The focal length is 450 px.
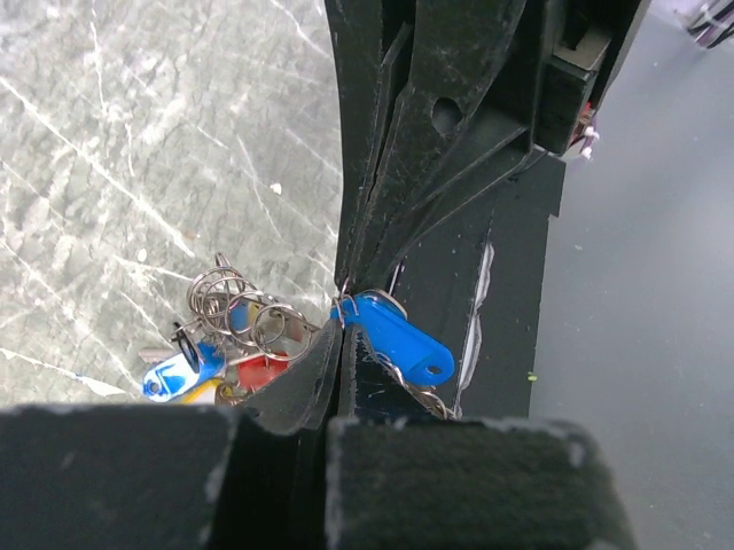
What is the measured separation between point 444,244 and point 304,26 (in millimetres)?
247

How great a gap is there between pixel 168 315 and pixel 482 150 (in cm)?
23.3

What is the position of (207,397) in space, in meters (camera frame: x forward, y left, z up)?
(0.250, 0.088, -0.067)

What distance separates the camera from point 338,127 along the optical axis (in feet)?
1.244

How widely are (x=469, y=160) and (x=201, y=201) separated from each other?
0.243m

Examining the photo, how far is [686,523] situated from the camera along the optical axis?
1.028 ft

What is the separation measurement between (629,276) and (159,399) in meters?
0.378

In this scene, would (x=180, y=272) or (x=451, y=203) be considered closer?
(x=451, y=203)

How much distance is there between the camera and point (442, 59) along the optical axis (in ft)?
0.301

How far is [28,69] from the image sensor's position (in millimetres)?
332

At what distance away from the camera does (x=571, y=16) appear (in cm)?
10.4

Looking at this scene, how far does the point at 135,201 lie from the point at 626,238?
0.408 meters

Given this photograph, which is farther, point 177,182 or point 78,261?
point 177,182

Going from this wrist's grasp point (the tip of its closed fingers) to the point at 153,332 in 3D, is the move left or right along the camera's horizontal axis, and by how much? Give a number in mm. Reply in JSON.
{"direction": "left", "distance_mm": 128}

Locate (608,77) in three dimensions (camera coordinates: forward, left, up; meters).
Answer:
(0.120, -0.066, 0.054)

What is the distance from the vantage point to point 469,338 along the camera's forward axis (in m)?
0.329

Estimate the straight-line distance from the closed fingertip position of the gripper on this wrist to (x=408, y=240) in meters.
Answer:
0.037

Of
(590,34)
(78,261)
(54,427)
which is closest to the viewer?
(54,427)

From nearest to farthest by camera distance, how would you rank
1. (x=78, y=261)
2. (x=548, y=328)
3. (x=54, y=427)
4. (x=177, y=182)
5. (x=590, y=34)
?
(x=54, y=427) < (x=590, y=34) < (x=78, y=261) < (x=177, y=182) < (x=548, y=328)

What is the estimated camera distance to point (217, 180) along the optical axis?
1.095 feet

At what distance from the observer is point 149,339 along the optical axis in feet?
0.919

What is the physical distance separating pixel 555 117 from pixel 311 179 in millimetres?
248

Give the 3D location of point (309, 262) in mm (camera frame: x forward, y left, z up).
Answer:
(326, 41, 11)

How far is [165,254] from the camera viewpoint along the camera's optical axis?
0.303 m

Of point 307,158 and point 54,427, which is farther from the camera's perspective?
point 307,158

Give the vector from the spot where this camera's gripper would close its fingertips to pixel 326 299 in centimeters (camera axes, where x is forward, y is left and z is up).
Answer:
(16.9, 2.2, 0.2)

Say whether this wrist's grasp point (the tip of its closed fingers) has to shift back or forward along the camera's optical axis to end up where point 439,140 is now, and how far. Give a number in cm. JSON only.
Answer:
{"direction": "back", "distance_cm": 4.3}
